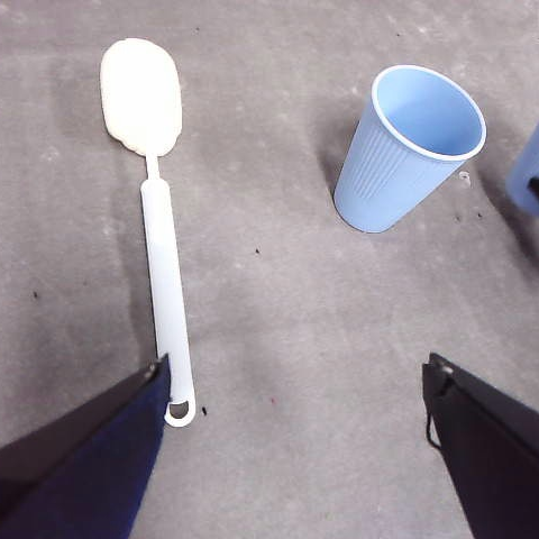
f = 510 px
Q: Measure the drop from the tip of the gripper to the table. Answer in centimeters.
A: 19.0 cm.
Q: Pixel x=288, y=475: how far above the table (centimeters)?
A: 0.0 cm.
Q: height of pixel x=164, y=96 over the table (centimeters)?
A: 4.2 cm.
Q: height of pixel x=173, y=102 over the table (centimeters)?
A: 3.7 cm.
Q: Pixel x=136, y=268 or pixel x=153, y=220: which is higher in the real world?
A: Pixel x=153, y=220.
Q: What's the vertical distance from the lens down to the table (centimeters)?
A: 31.3 cm.
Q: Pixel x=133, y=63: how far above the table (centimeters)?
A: 5.3 cm.
